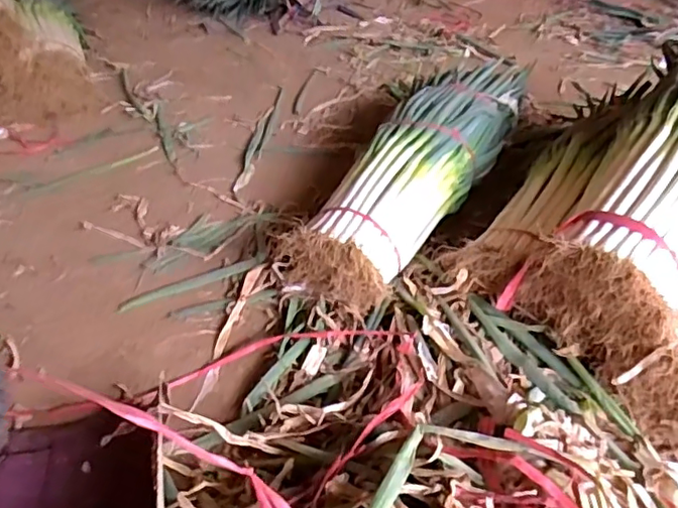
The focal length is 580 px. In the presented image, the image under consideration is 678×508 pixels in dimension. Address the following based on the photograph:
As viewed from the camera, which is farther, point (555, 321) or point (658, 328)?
point (555, 321)

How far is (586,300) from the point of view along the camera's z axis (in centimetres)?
95.2

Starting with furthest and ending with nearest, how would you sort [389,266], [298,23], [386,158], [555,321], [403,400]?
[298,23] > [386,158] > [389,266] > [555,321] > [403,400]

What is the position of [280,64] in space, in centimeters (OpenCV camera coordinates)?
(-20.8, -68.1, 207.9)

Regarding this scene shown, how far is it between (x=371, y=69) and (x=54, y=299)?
140.4cm

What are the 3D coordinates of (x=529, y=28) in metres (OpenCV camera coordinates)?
(0.830, -0.984, 2.532)

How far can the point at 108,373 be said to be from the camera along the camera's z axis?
1027 mm

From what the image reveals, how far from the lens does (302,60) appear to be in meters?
2.123

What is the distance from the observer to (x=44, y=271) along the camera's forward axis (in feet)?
3.991

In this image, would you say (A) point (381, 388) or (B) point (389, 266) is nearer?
(A) point (381, 388)

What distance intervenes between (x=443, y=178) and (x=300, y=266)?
0.374m

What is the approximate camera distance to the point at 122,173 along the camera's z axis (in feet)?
4.906

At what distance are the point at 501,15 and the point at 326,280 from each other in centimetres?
207.3

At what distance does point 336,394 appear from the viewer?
0.976 meters

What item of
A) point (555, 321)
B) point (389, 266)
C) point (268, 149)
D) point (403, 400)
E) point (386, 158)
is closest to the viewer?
point (403, 400)

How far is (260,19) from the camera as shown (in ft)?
7.917

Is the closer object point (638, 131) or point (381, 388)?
point (381, 388)

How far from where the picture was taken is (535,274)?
3.332 ft

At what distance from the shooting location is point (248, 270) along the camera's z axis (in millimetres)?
1226

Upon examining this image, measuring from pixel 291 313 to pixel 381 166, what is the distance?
0.377 m

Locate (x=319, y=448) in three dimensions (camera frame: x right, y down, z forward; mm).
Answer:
(-29, 286, 855)

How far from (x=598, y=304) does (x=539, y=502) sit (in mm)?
385

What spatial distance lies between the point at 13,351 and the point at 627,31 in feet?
8.625
